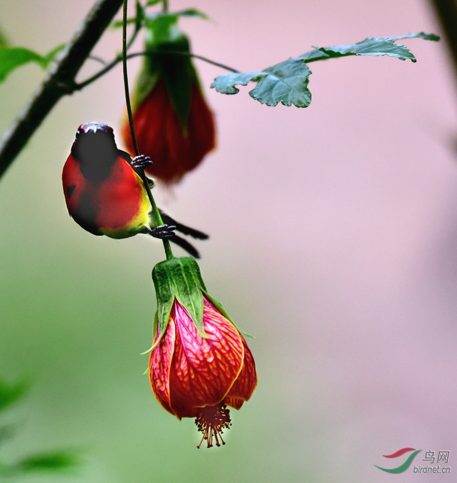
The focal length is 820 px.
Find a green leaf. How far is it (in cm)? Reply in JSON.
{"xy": [299, 73], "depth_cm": 28.1}
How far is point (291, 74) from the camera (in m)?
0.28
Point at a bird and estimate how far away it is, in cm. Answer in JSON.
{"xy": [114, 190], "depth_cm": 22.8}
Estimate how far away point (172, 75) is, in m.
0.40
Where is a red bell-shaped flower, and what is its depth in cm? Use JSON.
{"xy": [197, 352], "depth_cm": 26.8}
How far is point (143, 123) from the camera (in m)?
0.39
